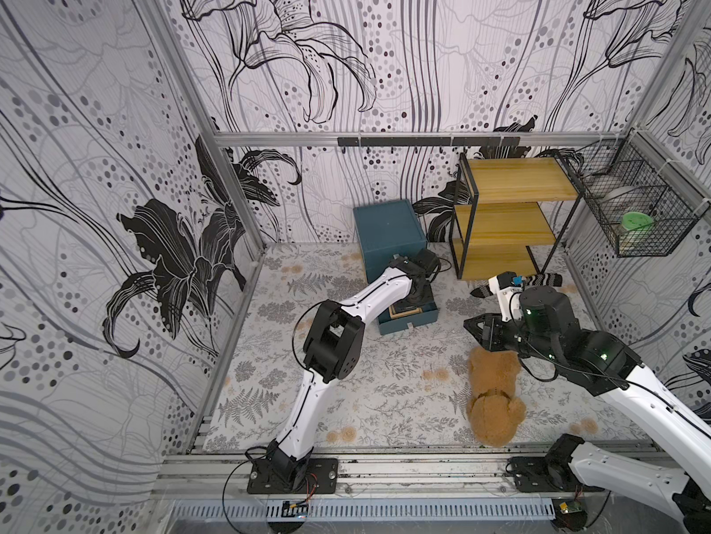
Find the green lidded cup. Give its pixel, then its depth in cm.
(632, 220), 80.9 cm
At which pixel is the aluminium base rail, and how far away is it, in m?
(183, 474), 0.772 m
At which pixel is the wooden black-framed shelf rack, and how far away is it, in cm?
(492, 231), 101.6 cm
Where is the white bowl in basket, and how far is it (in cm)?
(629, 199), 80.5 cm
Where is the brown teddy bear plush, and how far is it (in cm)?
(495, 410), 75.6 cm
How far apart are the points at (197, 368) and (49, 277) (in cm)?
46.3
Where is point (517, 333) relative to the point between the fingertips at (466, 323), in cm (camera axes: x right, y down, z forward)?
6.3, -0.1, -12.3
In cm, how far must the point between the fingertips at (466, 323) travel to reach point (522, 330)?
14.5
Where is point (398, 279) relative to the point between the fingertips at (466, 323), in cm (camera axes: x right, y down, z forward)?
-14.5, -9.3, 0.6
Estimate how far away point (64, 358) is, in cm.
54.3
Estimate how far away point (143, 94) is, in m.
0.701
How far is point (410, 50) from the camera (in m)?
0.789
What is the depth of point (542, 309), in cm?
48.7
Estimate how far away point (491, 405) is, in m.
0.765
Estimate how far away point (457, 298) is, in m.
1.077
